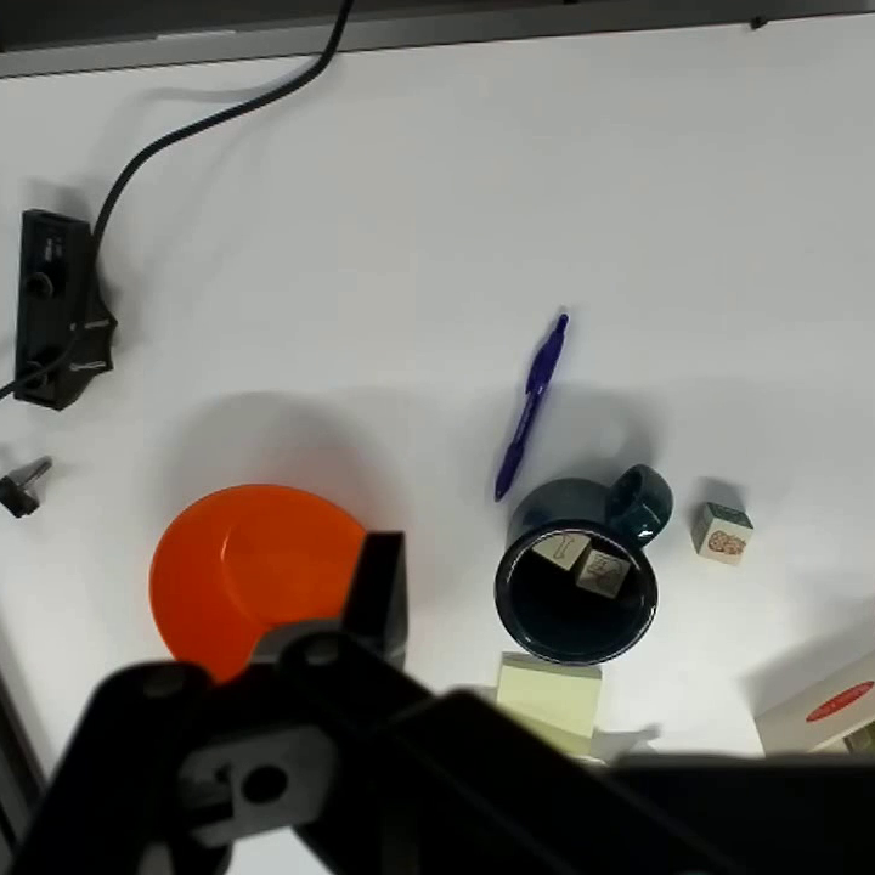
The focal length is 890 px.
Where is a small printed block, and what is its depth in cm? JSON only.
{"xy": [724, 534], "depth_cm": 61.2}
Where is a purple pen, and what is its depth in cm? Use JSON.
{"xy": [532, 406], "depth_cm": 61.9}
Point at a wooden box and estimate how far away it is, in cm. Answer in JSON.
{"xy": [845, 701], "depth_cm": 64.9}
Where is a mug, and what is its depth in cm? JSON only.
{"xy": [576, 609], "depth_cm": 62.3}
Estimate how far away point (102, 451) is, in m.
0.66
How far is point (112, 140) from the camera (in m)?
0.59
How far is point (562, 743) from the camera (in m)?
0.69
